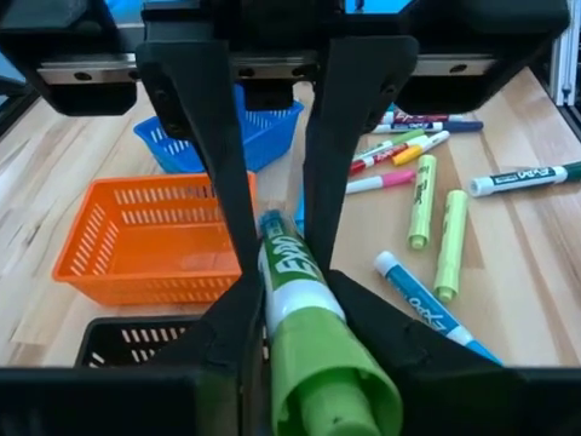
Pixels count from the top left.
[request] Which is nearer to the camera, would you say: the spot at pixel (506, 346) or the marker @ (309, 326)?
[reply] marker @ (309, 326)
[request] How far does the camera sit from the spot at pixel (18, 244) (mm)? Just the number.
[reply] 373
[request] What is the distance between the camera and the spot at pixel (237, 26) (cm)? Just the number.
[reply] 13.0
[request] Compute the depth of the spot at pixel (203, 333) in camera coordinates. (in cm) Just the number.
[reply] 6.8
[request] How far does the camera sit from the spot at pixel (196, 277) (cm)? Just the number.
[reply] 27.8
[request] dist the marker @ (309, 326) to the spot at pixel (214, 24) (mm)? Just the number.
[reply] 104
